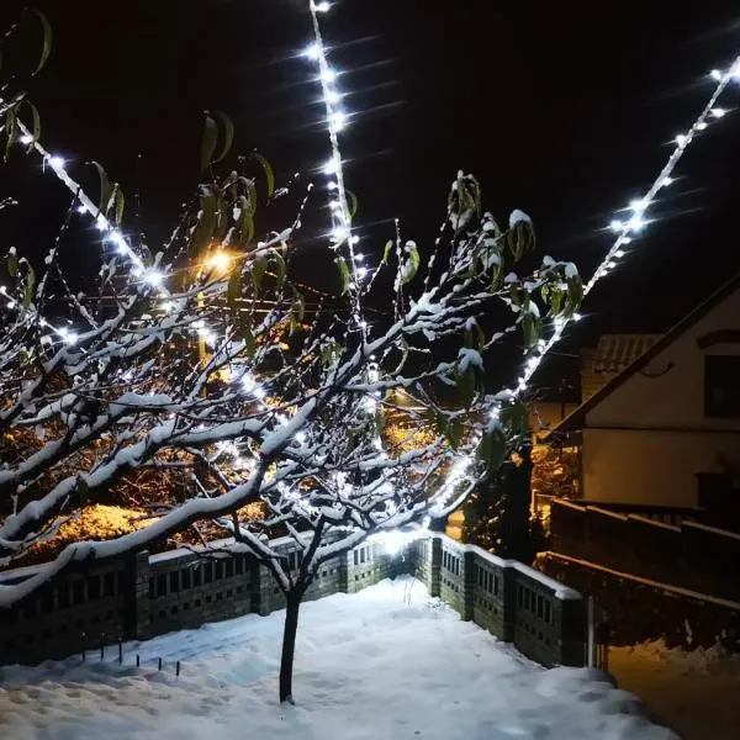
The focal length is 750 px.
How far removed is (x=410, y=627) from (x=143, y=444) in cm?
802

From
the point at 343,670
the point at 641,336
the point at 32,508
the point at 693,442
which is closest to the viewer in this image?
the point at 32,508

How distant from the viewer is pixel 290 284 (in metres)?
4.71

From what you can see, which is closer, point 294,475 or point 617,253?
point 294,475

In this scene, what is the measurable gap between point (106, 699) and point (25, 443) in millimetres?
5915

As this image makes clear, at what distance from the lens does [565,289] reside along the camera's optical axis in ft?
15.5

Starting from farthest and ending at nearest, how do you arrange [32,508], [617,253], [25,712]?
[617,253] → [25,712] → [32,508]

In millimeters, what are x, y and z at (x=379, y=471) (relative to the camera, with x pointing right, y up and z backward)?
(183, -2014, -14750)

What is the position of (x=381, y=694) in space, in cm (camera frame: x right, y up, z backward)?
(15, -407, -934)

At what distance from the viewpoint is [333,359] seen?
18.7 feet

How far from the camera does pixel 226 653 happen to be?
10.7 m

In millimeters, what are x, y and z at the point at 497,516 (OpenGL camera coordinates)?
(2551, -2920, -14891)

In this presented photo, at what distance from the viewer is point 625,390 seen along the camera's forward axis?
63.1 feet

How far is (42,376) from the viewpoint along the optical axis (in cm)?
462

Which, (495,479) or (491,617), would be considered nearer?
(491,617)

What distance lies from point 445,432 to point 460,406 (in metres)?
0.18

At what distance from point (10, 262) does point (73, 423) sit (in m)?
1.21

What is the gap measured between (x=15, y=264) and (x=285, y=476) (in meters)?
3.25

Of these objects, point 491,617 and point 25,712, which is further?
point 491,617

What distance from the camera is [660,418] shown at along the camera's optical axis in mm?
18781

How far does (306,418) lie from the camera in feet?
17.9

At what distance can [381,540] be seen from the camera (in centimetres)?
1462

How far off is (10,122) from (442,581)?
446 inches
